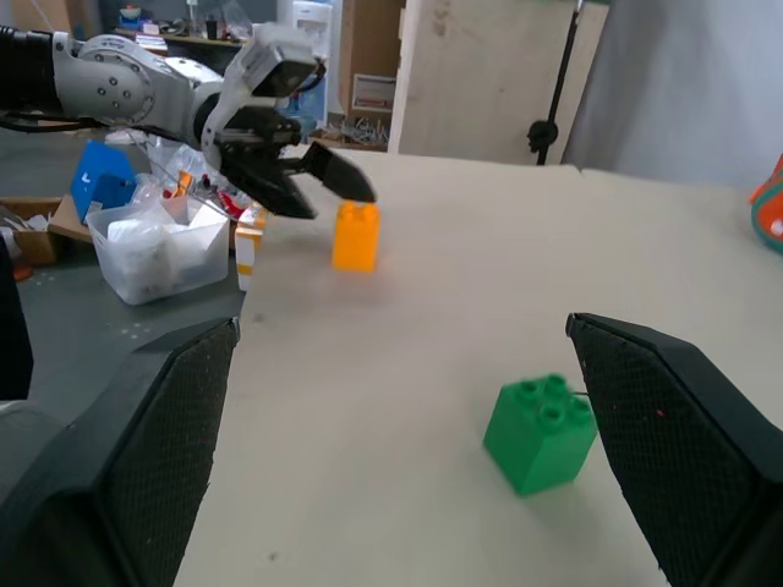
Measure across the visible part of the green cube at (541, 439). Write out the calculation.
Physical size: about 5.1 cm
Edges: (523, 380), (556, 485)
Size in the image = sqrt((556 - 523)^2 + (485 - 380)^2) = 110 px
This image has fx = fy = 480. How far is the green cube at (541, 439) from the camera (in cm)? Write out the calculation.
Depth = focal length * physical size / size in the image = 480 * 5.1 / 110 = 22.3 cm
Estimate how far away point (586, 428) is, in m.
0.208
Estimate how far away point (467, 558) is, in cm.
18.8
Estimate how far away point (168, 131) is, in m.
0.387
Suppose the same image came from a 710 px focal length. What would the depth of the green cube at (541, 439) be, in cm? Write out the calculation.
Depth = focal length * physical size / size in the image = 710 * 5.1 / 110 = 32.9 cm
